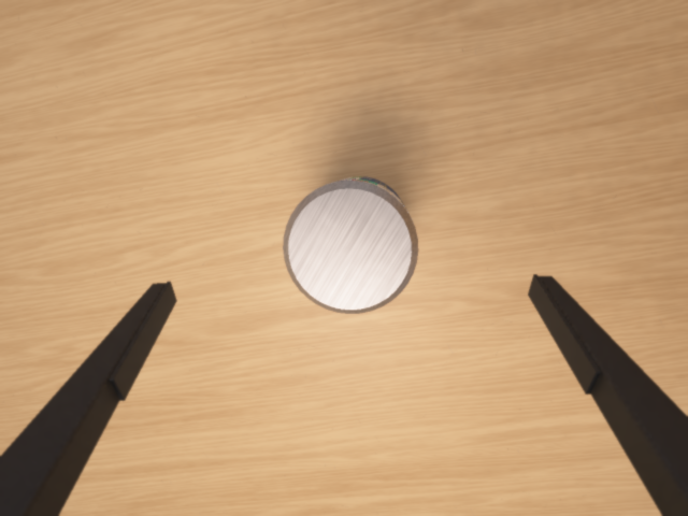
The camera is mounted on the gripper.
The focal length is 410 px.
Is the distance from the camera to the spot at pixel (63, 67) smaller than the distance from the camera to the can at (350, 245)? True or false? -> false
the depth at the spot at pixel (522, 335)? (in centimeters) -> about 33.3 cm
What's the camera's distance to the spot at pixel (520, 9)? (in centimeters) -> about 28.3 cm
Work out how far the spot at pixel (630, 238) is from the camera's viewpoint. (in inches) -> about 12.2 in
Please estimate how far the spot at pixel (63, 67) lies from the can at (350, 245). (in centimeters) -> about 28.4 cm
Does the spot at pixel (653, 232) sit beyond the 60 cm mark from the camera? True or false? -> false
